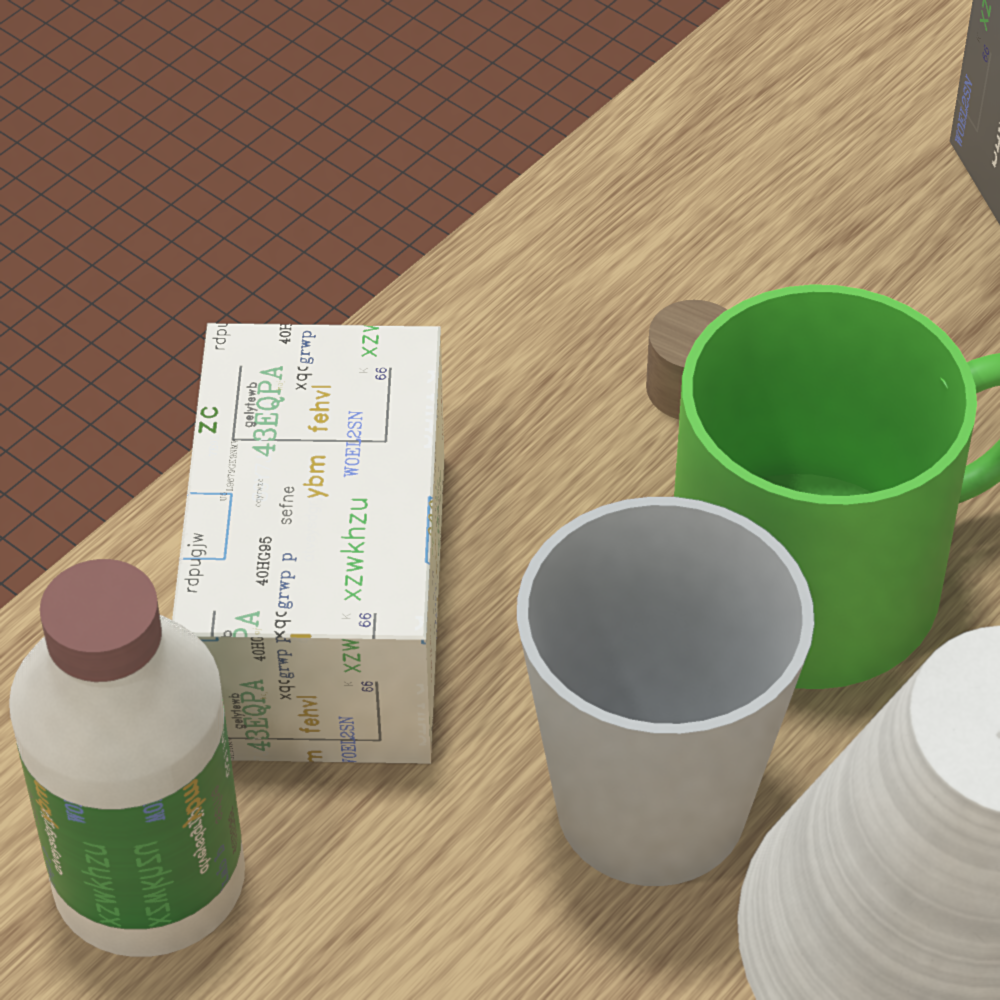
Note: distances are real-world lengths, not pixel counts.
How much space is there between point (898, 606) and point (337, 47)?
4.851 feet

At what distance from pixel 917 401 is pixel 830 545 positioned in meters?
0.075

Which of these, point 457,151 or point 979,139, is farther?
point 457,151

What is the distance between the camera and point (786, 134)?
1014 mm

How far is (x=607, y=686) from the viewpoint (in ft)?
2.713

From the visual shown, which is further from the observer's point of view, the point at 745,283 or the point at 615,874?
the point at 745,283

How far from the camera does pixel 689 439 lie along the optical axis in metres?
0.814

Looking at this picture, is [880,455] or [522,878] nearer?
[522,878]

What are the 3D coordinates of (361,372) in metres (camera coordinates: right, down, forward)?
(-0.042, -0.039, 0.856)

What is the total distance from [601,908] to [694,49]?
0.371 m

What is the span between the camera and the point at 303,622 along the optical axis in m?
0.795

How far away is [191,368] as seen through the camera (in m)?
2.021

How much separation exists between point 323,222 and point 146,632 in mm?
1423

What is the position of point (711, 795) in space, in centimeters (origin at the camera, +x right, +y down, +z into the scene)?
(5.8, 8.1, 76.9)

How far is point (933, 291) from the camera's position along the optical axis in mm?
964

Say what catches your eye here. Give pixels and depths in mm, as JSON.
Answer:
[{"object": "bottle", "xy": [127, 765], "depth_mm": 729}, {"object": "cup", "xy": [660, 655], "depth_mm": 823}]

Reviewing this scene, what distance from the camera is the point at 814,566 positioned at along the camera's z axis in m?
0.811

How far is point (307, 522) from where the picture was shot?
0.818 meters
